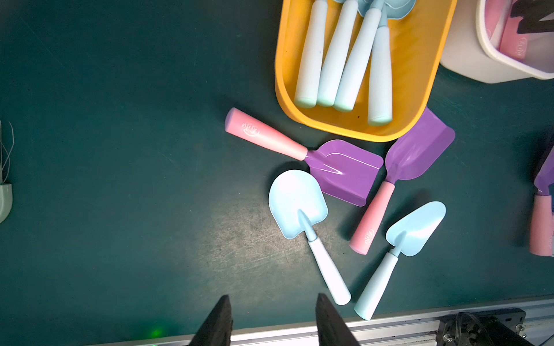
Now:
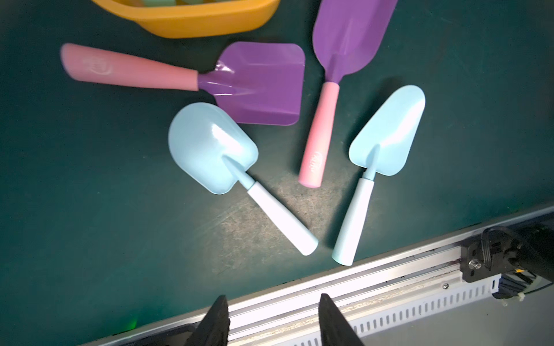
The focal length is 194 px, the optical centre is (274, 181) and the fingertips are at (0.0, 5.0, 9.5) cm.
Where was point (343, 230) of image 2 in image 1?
[368, 289]
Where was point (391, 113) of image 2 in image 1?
[423, 216]
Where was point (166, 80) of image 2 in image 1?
[287, 149]
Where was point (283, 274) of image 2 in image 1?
[308, 314]
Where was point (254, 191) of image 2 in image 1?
[315, 243]
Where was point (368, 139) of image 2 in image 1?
[401, 227]
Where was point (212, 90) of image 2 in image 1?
[310, 163]
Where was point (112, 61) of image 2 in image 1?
[260, 129]
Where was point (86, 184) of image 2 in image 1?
[183, 201]
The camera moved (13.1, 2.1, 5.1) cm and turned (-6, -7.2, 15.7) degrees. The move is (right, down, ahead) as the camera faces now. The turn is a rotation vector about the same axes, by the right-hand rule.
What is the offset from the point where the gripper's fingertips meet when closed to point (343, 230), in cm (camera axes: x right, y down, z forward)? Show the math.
Same point in image 1: (368, 289)
Lens distortion: small
Without the rotation = (368, 289) rotated by (6, 7.2, -15.7) degrees = (419, 238)
Parallax in x = 419 − 343 = 76 px
Pixels from centre = 419 − 274 = 145 px
Depth = (focal length × move right − pixels from centre × move ahead) ÷ parallax = (194 × 13.1 − 145 × 5.1) ÷ 76 = (2541.4 − 739.5) ÷ 76 = 1801.9 ÷ 76 = 23.7 cm
Right of the camera ≈ 8.4 cm
Down from the camera ≈ 5.6 cm
From the fingertips = (right, down, depth) − fingertips = (8.4, 5.6, 23.7) − (0.0, 5.0, 9.5) = (8.4, 0.6, 14.2) cm
Between the fingers? no
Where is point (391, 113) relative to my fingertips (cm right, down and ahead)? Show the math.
Same point in image 1: (423, 216)
Lens distortion: small
Without the rotation = (423, 216) rotated by (6, 7.2, -15.7) degrees = (467, 149)
Parallax in x = 467 − 391 = 76 px
Pixels from centre = 467 − 274 = 193 px
Depth = (focal length × move right − pixels from centre × move ahead) ÷ parallax = (194 × 13.1 − 193 × 5.1) ÷ 76 = (2541.4 − 984.3) ÷ 76 = 1557.1 ÷ 76 = 20.5 cm
Right of the camera ≈ 12.4 cm
Down from the camera ≈ -6.8 cm
From the fingertips = (right, down, depth) − fingertips = (12.4, -6.8, 20.5) − (0.0, 5.0, 9.5) = (12.4, -11.8, 11.0) cm
Between the fingers? no
